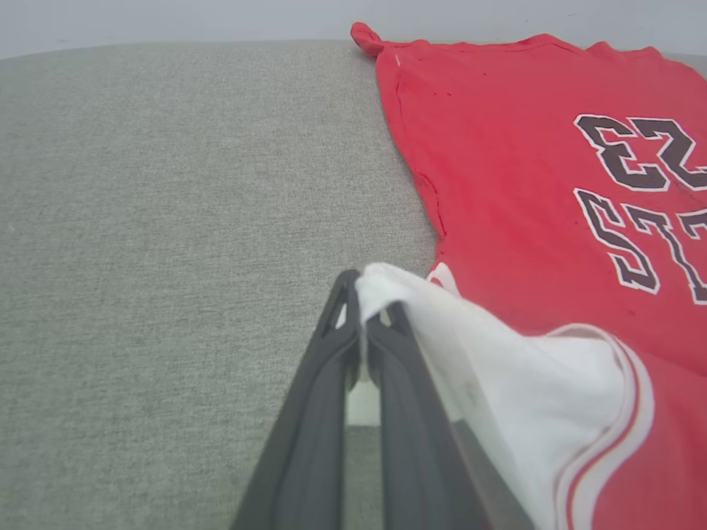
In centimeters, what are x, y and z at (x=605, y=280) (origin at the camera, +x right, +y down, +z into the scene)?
(12.9, 0.8, 17.5)

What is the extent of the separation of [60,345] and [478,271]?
0.19 metres

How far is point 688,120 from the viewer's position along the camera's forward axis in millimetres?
267

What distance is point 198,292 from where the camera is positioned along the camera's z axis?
174mm

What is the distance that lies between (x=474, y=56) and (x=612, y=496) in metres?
0.35

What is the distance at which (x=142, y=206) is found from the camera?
20.4cm

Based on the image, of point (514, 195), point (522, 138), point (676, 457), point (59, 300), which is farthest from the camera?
point (522, 138)

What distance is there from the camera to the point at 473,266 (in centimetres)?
17.8

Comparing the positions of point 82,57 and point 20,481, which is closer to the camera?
point 20,481

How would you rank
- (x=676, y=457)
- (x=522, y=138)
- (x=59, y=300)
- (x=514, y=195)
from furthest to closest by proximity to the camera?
(x=522, y=138) > (x=514, y=195) > (x=59, y=300) > (x=676, y=457)

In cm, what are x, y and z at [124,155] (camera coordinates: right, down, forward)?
(-14.2, -6.8, 22.9)

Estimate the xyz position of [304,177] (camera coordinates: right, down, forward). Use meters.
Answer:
(-0.029, -0.052, 0.216)

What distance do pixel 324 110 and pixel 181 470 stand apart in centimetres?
22.8

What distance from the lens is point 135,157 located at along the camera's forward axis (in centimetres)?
22.8

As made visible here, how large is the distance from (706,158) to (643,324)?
0.583ft

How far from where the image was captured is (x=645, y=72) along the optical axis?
321 mm

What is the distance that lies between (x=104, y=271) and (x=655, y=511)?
0.847 feet

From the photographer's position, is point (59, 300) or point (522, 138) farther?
point (522, 138)

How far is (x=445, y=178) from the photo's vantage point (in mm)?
214

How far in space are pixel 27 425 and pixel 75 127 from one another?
19.9cm

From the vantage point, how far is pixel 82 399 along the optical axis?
0.15 m

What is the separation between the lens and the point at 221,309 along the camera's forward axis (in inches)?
6.67

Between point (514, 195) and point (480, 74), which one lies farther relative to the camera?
point (480, 74)
